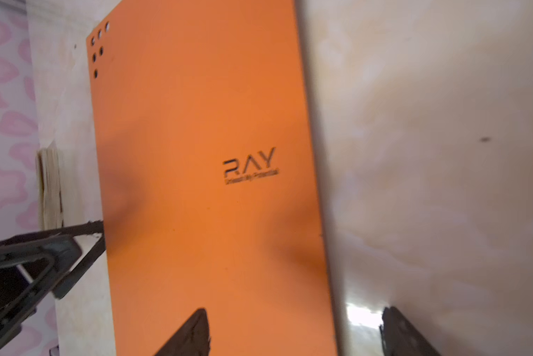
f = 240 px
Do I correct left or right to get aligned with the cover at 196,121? Hmm, left.
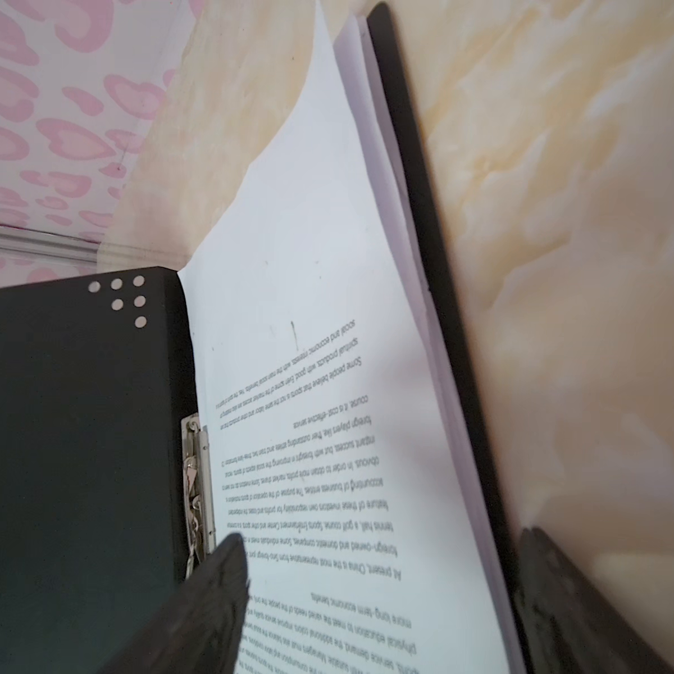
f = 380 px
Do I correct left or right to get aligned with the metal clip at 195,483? Hmm, left.
